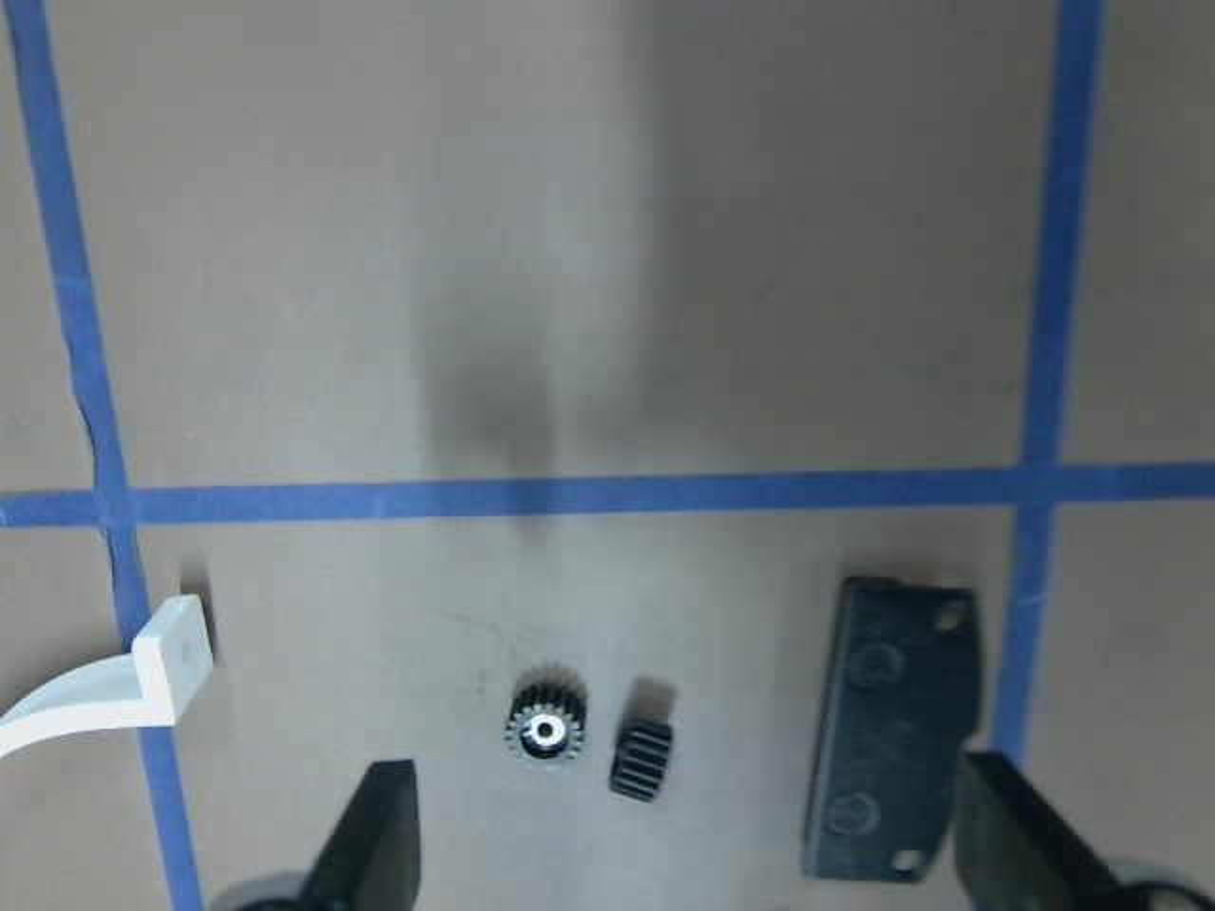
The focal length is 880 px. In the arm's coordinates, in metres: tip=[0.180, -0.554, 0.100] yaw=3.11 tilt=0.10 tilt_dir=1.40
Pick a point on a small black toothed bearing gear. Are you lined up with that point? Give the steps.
Small black toothed bearing gear: pixel (642, 748)
Spot straight below the gripper: (664, 610)
Gap right in the image ≈ -0.007 m
Gap up in the image ≈ -0.037 m
Image right, in the arm's axes = (cos(yaw), sin(yaw)) = (cos(3.11), sin(3.11)) = (-1.000, 0.032)
Image up, in the arm's axes = (-sin(yaw), cos(yaw)) = (-0.032, -1.000)
Move = gap right · image right + gap up · image up = -0.007 · (-1.000, 0.032) + (-0.037) · (-0.032, -1.000) = (0.008, 0.037) m
Goal = tip + move = (0.180, -0.554) + (0.008, 0.037) = (0.188, -0.517) m
Length of the move = √(0.008² + 0.037²) = 0.038 m
Lined up (within 0.02 m)? 0.038 ≥ 0.02, so no
